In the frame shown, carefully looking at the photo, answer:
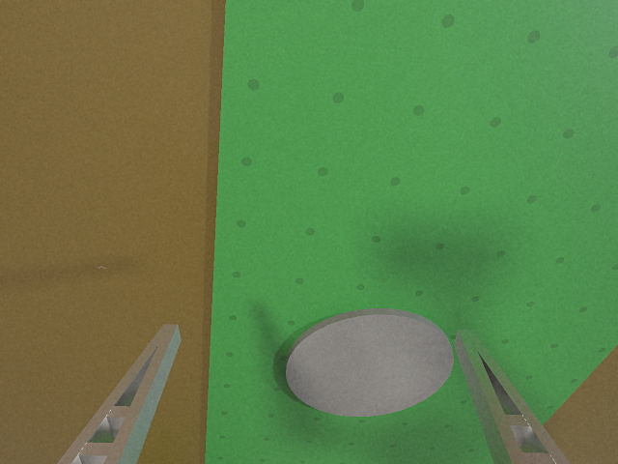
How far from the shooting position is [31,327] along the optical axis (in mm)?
204

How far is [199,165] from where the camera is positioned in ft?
0.510

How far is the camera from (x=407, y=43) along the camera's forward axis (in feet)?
0.426

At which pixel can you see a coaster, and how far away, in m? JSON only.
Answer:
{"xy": [369, 362], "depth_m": 0.219}

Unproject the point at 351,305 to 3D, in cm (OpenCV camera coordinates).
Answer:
(2.0, 3.4, 19.9)

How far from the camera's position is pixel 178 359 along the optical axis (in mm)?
222

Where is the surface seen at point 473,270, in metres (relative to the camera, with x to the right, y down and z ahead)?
(0.072, 0.017, 0.188)

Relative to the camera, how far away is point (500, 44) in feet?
0.430

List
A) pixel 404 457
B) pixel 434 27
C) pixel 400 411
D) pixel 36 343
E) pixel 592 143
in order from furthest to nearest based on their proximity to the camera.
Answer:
pixel 404 457, pixel 400 411, pixel 36 343, pixel 592 143, pixel 434 27

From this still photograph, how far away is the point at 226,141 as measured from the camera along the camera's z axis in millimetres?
147

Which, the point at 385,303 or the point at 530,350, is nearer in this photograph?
the point at 385,303

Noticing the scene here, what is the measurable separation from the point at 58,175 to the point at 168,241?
0.151 feet

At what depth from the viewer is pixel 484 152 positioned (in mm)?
153

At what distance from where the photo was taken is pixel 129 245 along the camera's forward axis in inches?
6.94

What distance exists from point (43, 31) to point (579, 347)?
0.882ft

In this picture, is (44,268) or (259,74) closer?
(259,74)

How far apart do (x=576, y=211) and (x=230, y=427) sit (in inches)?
8.64

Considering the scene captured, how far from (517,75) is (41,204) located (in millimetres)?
176
